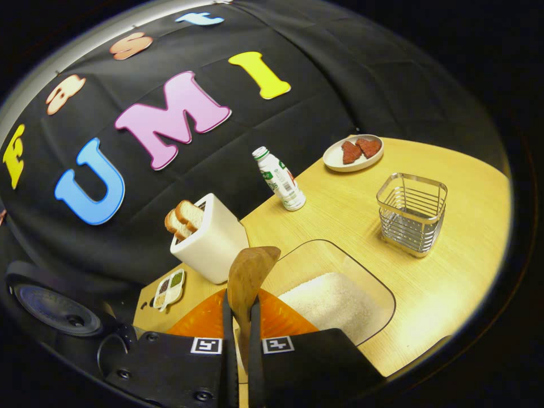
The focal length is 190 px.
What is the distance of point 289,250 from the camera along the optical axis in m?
0.39

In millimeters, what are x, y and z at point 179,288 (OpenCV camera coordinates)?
(-257, 280, 425)

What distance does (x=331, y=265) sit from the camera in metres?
0.30

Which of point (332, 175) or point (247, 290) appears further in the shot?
point (332, 175)

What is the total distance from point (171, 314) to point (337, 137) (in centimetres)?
104.2

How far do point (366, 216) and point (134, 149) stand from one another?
739mm

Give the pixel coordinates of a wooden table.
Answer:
[443, 271]

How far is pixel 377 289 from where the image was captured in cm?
20.7

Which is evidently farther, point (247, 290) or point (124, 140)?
point (124, 140)

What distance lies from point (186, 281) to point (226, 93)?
774 millimetres

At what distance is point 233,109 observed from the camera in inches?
23.25

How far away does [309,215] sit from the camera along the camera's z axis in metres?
0.46

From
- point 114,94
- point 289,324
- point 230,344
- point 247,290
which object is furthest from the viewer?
point 114,94

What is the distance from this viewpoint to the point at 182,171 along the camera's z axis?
0.58m

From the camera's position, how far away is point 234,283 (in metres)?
0.11

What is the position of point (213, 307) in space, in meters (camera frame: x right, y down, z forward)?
(-0.033, 0.075, 0.093)

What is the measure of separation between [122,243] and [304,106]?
3.331ft

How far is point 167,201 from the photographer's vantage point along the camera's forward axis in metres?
0.58
